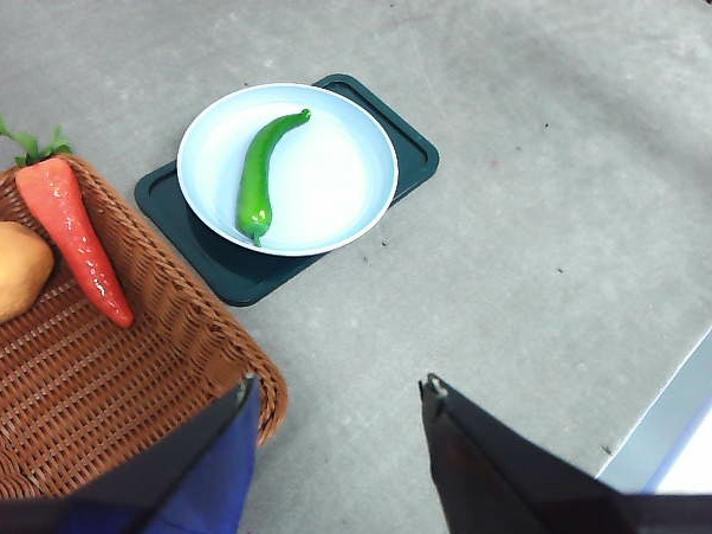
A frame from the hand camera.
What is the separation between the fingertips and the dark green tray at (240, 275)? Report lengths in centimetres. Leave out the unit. 34.8
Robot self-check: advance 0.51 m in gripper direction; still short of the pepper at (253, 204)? No
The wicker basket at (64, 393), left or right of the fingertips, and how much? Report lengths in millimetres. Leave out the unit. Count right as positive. -201
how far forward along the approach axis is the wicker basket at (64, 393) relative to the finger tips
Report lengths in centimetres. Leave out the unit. 23.1
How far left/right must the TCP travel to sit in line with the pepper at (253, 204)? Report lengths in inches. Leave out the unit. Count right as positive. -3.0
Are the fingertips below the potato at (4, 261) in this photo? Yes
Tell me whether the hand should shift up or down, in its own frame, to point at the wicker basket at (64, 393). down
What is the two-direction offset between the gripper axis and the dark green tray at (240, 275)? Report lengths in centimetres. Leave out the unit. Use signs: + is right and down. -8.8, 8.2
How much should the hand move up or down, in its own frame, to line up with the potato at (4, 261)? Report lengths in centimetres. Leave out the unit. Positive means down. 4.5
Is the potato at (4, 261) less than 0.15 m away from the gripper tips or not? No
